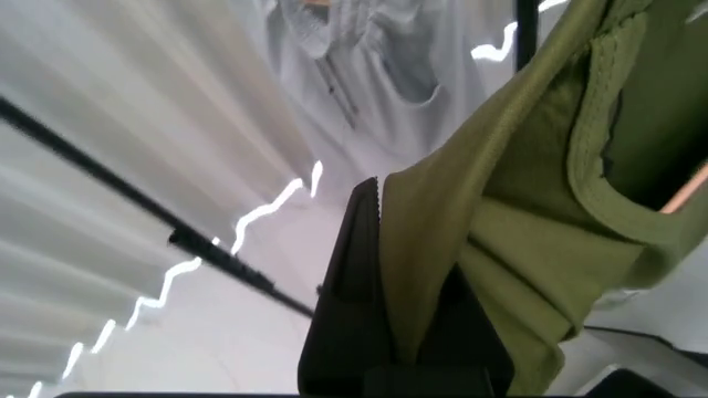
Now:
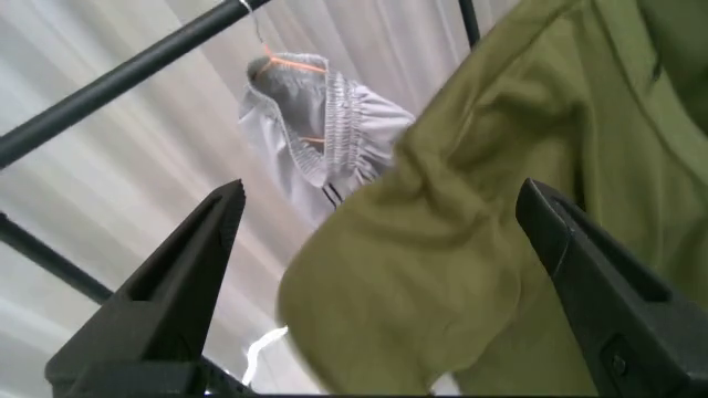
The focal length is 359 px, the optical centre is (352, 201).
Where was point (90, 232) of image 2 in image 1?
[62, 93]
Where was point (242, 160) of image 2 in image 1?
[228, 23]
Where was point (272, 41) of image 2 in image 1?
out of view
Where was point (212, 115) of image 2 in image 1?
out of view
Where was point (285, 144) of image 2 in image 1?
[277, 4]
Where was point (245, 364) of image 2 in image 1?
[233, 237]
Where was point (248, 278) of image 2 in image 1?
[236, 155]
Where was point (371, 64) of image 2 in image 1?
out of view
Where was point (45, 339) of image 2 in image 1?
[34, 200]
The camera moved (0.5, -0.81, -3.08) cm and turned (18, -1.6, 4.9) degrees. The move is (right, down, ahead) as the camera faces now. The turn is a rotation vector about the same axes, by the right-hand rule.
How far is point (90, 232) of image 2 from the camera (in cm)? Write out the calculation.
Match in image 1: (62, 93)
Lens distortion: too large to triangulate
Depth by eye: about 102.8 cm
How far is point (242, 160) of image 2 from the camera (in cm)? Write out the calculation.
Match in image 1: (228, 23)
Lens distortion: small
With the camera's turn undone = (228, 23) rotated by (-18, 1.6, -4.9) degrees = (241, 158)
Parallax in y = 158 - 160 = -2 px, too small to triangulate
Depth by eye: about 118.6 cm
